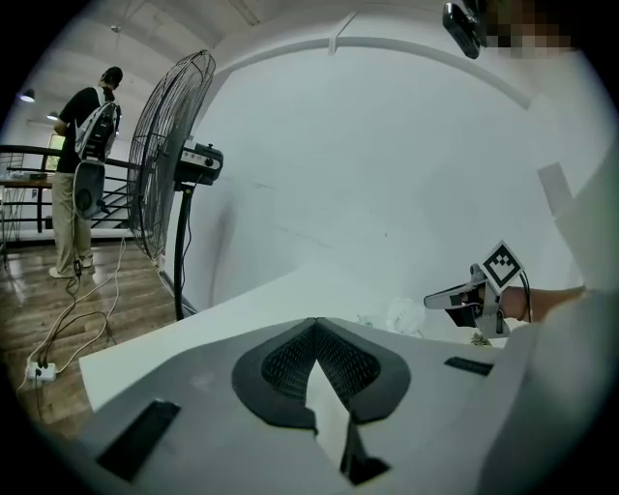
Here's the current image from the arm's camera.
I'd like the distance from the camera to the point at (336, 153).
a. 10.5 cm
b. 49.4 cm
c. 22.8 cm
b
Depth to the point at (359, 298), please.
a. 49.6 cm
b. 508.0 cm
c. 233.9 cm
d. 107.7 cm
a
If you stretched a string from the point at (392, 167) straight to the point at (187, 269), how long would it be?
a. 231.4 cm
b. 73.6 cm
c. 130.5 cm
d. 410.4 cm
c
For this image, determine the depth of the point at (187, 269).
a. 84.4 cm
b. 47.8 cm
a
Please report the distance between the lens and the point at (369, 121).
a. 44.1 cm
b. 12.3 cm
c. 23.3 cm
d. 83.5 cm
a
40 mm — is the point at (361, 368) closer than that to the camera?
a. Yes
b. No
b
